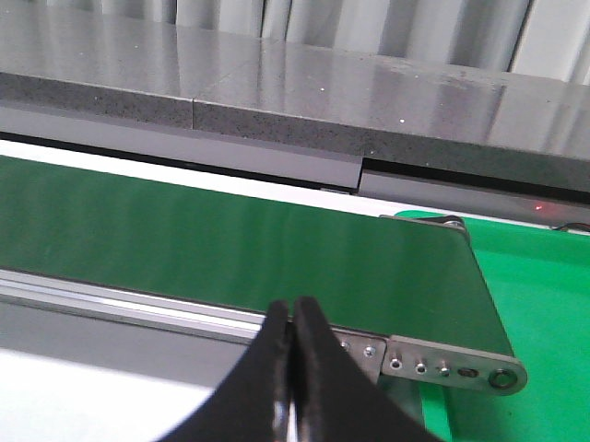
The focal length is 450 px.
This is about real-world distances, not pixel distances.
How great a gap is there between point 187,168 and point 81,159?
13.4 cm

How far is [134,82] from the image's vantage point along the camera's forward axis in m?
0.600

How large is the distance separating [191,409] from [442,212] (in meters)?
0.410

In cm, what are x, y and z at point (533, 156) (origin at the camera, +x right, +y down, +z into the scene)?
(28.3, -6.4, 53.8)

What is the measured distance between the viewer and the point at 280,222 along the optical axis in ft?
1.237

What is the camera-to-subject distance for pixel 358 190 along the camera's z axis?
60.9cm

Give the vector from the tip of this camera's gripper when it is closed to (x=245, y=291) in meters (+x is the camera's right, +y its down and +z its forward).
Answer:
(-0.033, 0.020, 0.176)

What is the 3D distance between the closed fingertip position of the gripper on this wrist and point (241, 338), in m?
0.176

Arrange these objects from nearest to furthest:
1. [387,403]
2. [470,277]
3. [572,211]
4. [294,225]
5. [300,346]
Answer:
[387,403], [300,346], [470,277], [294,225], [572,211]

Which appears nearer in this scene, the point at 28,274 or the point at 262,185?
the point at 28,274

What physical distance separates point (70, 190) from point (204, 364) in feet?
0.620

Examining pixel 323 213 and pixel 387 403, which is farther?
pixel 323 213

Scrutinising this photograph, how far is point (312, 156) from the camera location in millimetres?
587

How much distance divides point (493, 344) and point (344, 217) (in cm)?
16.0

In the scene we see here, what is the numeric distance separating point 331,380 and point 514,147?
1.794 ft

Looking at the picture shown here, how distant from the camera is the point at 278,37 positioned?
1.097 metres

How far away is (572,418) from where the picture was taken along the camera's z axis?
31.4cm

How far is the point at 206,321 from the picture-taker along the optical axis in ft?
0.920

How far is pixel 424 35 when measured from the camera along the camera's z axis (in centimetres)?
107.9

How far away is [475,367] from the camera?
0.266 meters

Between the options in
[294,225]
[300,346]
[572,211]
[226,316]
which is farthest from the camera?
[572,211]

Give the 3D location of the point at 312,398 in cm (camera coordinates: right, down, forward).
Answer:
(0.3, 2.9, 7.2)

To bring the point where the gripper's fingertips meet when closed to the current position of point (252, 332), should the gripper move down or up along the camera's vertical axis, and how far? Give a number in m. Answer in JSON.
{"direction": "down", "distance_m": 0.043}

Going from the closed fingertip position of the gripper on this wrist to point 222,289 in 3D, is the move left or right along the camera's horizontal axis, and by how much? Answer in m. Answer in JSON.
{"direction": "left", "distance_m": 0.048}

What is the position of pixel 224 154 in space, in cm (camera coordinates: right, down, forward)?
(-8.9, -7.4, 59.9)

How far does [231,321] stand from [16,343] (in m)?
0.163

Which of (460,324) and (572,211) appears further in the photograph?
(572,211)
